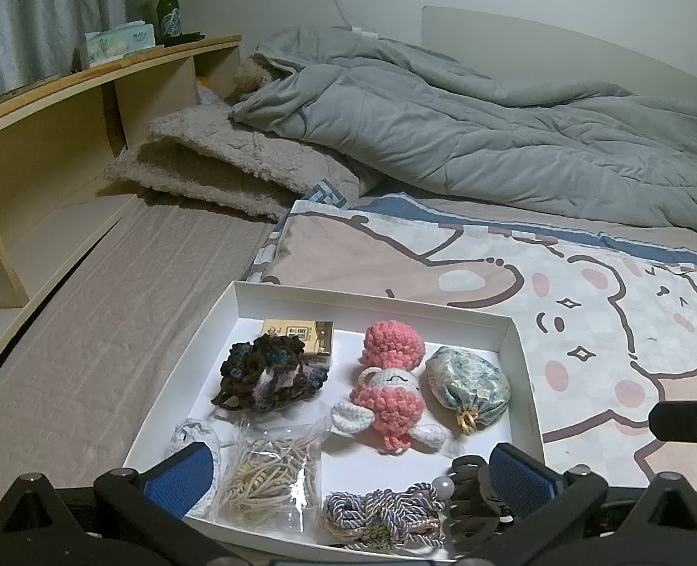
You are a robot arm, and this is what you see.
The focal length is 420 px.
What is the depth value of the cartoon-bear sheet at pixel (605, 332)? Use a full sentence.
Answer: The range from the camera to the cartoon-bear sheet at pixel (605, 332) is 46.4 cm.
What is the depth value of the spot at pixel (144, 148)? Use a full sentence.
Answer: The range from the camera to the spot at pixel (144, 148) is 74.3 cm.
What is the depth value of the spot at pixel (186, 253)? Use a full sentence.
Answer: The range from the camera to the spot at pixel (186, 253) is 63.0 cm.
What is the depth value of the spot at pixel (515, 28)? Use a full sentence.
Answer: The range from the camera to the spot at pixel (515, 28) is 102.5 cm.
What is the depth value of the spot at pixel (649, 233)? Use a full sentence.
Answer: The range from the camera to the spot at pixel (649, 233) is 72.9 cm.
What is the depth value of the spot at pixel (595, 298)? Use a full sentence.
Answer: The range from the camera to the spot at pixel (595, 298) is 52.1 cm.
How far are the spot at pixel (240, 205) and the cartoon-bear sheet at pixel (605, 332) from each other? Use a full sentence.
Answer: As the crow flies, the spot at pixel (240, 205) to the cartoon-bear sheet at pixel (605, 332) is 61.0 cm.
